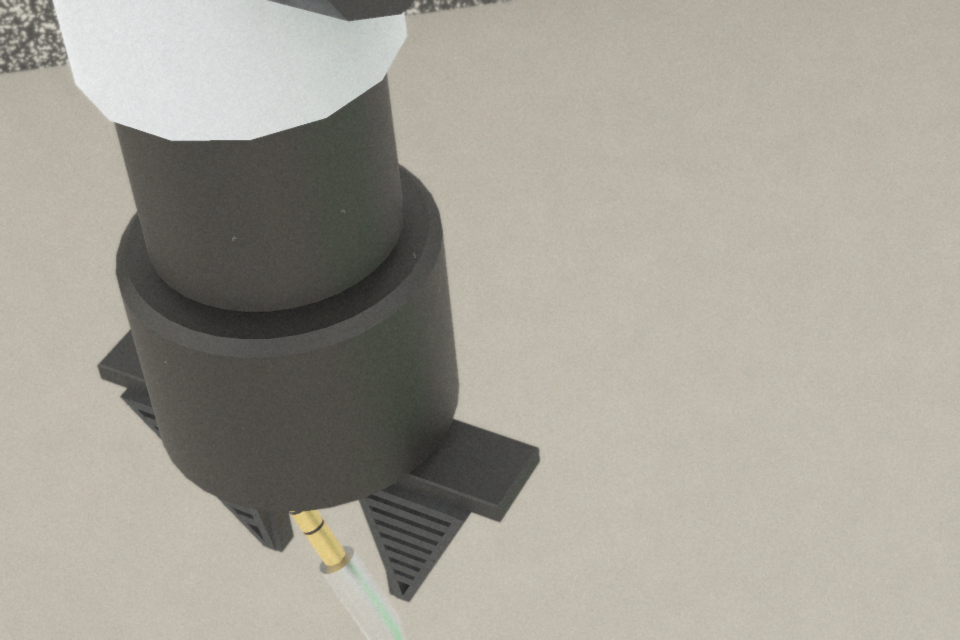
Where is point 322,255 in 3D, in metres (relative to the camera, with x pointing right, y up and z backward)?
(-0.033, 0.014, -0.379)

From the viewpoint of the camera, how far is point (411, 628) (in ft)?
5.834

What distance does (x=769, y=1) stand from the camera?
8.749ft

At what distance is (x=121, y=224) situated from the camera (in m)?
2.282

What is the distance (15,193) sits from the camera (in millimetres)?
2335

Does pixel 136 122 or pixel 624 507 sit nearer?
pixel 136 122

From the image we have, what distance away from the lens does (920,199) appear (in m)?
2.294

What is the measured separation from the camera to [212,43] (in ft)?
1.090

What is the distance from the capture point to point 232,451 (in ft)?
1.337

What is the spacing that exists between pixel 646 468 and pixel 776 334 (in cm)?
27.3

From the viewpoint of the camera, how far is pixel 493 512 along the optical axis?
0.421 m

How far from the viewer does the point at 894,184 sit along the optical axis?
7.609 ft

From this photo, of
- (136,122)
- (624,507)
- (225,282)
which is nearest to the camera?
(136,122)

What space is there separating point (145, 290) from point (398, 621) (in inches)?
5.73

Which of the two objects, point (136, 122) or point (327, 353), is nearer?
point (136, 122)

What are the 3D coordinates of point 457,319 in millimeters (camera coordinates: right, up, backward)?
(-27, 1, -2131)

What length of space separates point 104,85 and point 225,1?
0.037 metres

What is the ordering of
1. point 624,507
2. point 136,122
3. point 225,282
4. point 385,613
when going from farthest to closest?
point 624,507
point 385,613
point 225,282
point 136,122

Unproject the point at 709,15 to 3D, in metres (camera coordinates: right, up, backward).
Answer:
(0.336, 0.446, -2.640)

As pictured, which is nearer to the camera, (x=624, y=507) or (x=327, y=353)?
(x=327, y=353)

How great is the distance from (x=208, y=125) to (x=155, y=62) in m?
0.017

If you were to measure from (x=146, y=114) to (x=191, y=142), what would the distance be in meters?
0.012

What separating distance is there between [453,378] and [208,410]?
0.063 meters
